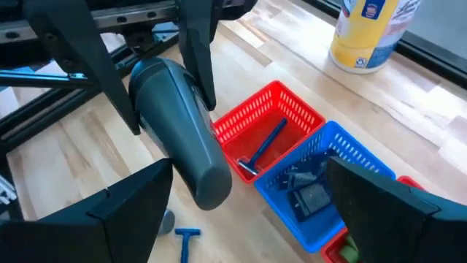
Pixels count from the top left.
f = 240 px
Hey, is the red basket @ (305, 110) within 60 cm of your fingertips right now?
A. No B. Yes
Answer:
B
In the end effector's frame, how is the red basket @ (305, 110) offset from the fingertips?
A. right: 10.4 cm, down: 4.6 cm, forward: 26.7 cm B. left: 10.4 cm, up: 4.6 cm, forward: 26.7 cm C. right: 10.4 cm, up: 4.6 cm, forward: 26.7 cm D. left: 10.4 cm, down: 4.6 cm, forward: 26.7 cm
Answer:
A
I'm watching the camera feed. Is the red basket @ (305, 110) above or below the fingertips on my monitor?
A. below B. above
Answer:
B
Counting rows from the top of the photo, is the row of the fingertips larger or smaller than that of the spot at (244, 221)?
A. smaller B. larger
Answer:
A
